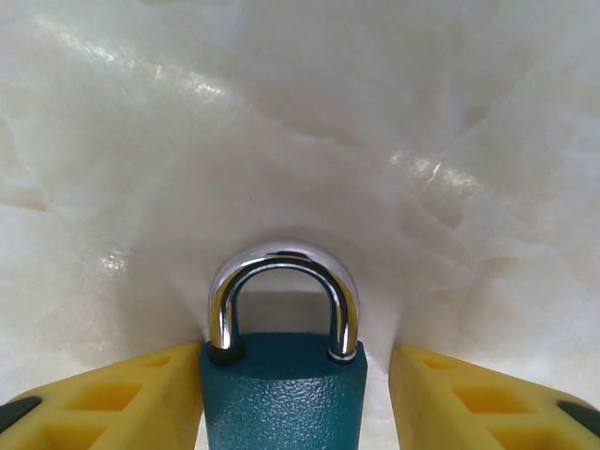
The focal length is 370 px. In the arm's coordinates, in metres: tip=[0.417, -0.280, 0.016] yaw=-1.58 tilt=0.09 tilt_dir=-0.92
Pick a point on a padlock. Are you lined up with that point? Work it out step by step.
Padlock: at (279, 391)
Spot straight below the gripper: (296, 362)
Gap right in the picture ≈ -0.005 m
Gap up in the picture ≈ 0.006 m (as if seen from straight overhead; perspective puts the point's pixel below the landing spot)
Picture right, in the arm's axes = (cos(yaw), sin(yaw)) = (cos(-1.58), sin(-1.58)) = (-0.009, -1.000)
Picture up, in the arm's axes = (-sin(yaw), cos(yaw)) = (1.000, -0.009)
Move = gap right * picture right + gap up * picture up = -0.005 * (-0.009, -1.000) + 0.006 * (1.000, -0.009) = (0.006, 0.005) m
New position = tip + move = (0.417, -0.280) + (0.006, 0.005) = (0.423, -0.275) m
Length of the move = sqrt(0.006^2 + 0.005^2) = 0.008 m
Lined up (within 0.02 m)? 0.008 < 0.02, so yes
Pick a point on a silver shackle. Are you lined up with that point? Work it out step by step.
Silver shackle: at (307, 258)
Spot straight below the gripper: (296, 362)
Gap right in the picture ≈ 0.001 m
Gap up in the picture ≈ 0.032 m
Picture right, in the arm's axes = (cos(yaw), sin(yaw)) = (cos(-1.58), sin(-1.58)) = (-0.009, -1.000)
Picture up, in the arm's axes = (-sin(yaw), cos(yaw)) = (1.000, -0.009)
Move = gap right * picture right + gap up * picture up = 0.001 * (-0.009, -1.000) + 0.032 * (1.000, -0.009) = (0.032, -0.001) m
New position = tip + move = (0.417, -0.280) + (0.032, -0.001) = (0.449, -0.281) m
Length of the move = sqrt(0.032^2 + (-0.001)^2) = 0.032 m
Lined up (within 0.02 m)? 0.032 >= 0.02, so no
